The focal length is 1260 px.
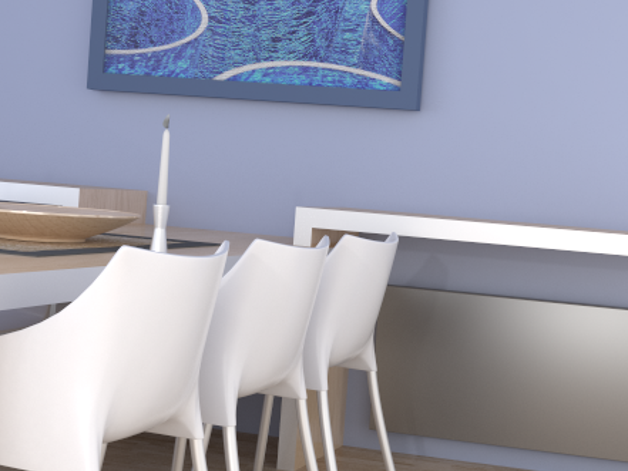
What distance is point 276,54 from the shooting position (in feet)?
14.7

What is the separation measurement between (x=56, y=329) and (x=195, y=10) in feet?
7.96

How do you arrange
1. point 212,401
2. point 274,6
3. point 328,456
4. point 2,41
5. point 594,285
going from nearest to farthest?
point 212,401 < point 328,456 < point 594,285 < point 274,6 < point 2,41

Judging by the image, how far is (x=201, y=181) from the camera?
4.67 m

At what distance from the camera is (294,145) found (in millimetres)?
4535

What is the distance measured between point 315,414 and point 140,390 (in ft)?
5.98

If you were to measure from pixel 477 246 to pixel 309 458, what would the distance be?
1275mm

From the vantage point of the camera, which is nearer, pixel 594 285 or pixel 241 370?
pixel 241 370

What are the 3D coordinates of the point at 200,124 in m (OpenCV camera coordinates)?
(-0.41, -0.40, 4.66)

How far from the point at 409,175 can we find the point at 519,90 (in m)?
0.48

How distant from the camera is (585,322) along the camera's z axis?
4093mm

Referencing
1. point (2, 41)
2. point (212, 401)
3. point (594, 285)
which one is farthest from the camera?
point (2, 41)

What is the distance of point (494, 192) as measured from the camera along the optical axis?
14.0 feet

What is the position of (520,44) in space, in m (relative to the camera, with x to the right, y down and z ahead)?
(0.70, -0.65, 4.23)

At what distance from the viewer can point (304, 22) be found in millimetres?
4438

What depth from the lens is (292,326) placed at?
3043 millimetres

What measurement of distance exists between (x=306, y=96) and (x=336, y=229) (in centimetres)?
65

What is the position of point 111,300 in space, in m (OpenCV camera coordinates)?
(-0.36, 0.12, 2.33)

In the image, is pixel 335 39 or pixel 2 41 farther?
pixel 2 41

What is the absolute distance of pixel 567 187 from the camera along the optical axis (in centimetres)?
418

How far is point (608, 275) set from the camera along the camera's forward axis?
4.14m

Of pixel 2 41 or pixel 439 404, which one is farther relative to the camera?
pixel 2 41

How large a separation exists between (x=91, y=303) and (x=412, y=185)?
7.19 feet
